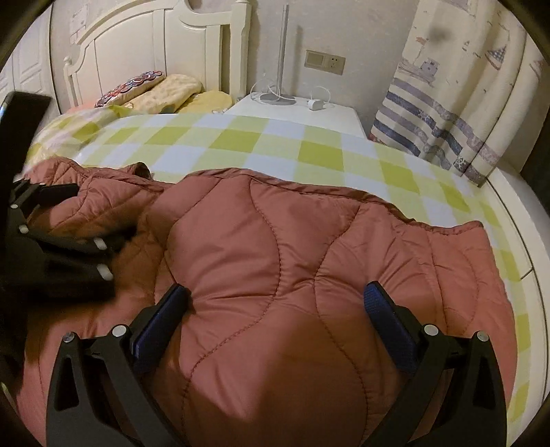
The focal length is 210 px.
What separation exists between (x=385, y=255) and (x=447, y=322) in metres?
0.07

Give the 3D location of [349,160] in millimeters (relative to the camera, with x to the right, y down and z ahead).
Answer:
(100, -93, 264)

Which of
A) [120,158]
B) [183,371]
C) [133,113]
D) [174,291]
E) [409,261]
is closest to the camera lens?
[183,371]

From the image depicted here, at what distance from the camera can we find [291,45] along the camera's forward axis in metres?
0.69

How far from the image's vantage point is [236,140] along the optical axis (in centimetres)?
27.2

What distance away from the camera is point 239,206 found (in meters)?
0.14

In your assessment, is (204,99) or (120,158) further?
(204,99)

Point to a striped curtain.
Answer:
(447,113)

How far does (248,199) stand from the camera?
143 mm

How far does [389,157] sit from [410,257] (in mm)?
224

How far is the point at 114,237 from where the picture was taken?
0.11 metres

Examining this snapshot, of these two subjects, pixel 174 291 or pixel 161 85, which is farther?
pixel 161 85

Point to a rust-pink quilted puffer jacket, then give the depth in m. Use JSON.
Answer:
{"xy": [275, 261], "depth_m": 0.115}

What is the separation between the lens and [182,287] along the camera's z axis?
103mm

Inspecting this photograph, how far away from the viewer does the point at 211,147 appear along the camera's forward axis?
0.853 ft

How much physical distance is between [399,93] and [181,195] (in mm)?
789

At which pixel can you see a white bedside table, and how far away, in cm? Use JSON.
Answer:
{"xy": [295, 110], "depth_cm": 74.1}

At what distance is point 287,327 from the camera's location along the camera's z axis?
0.09 metres

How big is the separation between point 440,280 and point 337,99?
3.322ft

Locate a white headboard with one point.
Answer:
[137, 51]

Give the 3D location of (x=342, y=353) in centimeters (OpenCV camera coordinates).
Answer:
(3.2, 6.0, 8.7)
